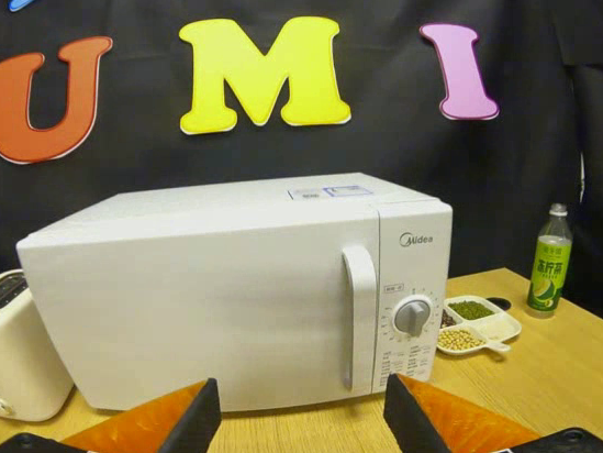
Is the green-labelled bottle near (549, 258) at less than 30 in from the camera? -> yes
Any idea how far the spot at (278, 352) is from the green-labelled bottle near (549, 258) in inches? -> 17.3 in
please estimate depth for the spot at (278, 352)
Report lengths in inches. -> 11.8 in
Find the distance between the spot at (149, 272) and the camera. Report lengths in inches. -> 10.3 in
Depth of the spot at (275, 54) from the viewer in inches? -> 25.5 in
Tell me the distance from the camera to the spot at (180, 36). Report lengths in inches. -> 23.6 in
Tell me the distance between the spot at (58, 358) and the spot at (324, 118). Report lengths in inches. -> 25.9 in
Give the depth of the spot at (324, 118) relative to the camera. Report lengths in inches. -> 26.9 in
